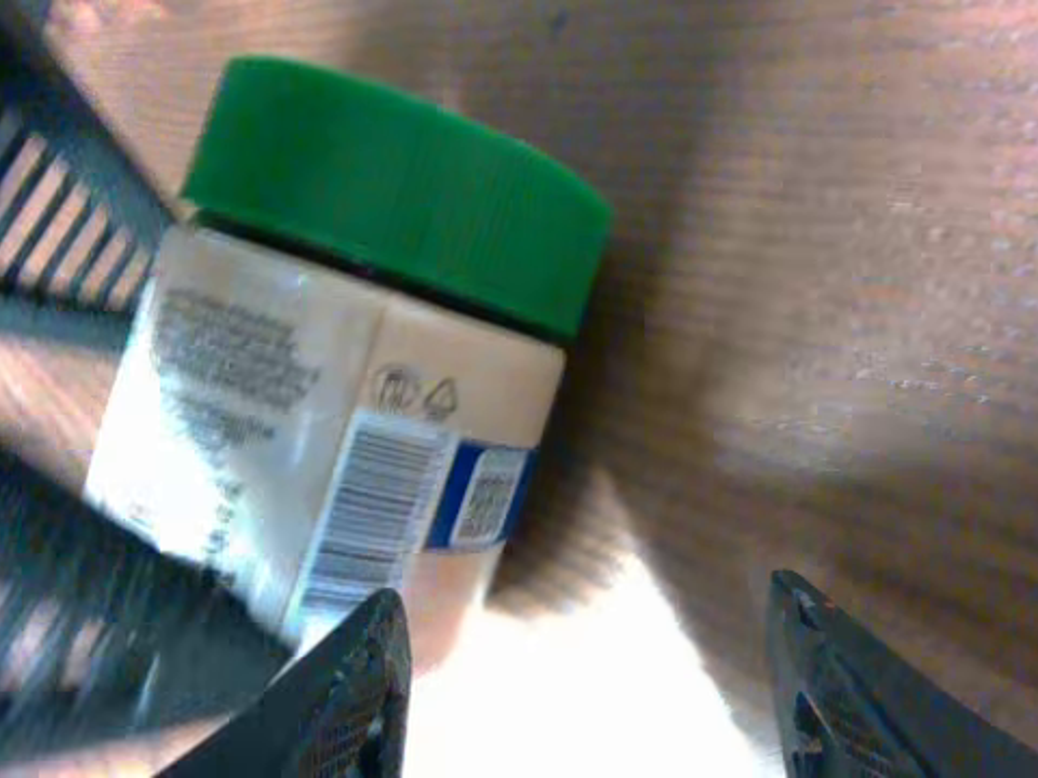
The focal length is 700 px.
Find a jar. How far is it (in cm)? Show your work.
Position in the image: (355, 323)
Edge pixels: (255, 617), (435, 106)
Size in pixels = √((435 − 255)² + (617 − 106)²) = 542 px
Real size ≈ 7.1 cm
Distance = focal length × real size / size in pixels = 700 × 7.1 / 542 = 9.2 cm
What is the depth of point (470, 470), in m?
0.10
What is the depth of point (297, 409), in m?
0.09
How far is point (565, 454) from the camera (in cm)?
13.3
